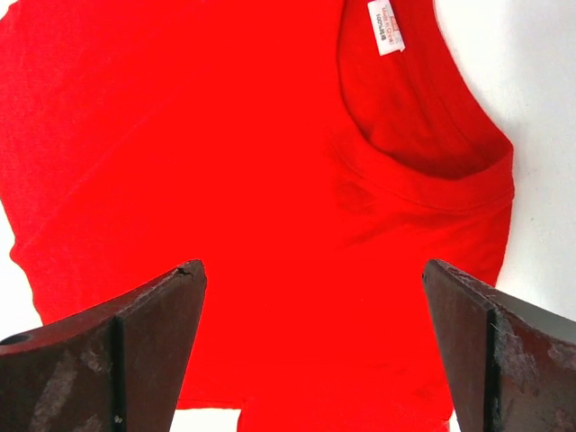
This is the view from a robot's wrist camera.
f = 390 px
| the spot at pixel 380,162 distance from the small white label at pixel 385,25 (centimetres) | 8 |
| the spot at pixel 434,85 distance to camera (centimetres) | 21 |
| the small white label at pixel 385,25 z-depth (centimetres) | 21 |
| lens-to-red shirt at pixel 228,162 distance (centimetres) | 31 |
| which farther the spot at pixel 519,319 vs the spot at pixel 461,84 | spot at pixel 461,84 |
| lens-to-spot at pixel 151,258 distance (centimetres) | 39 |
